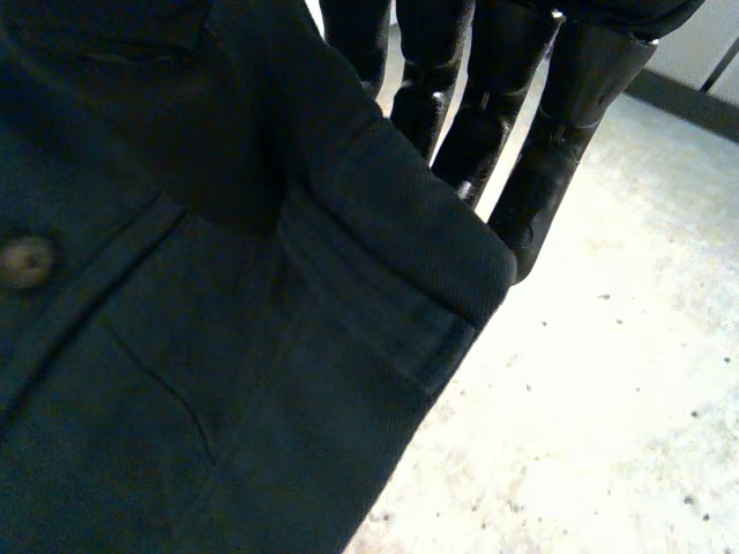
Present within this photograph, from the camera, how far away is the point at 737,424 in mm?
792
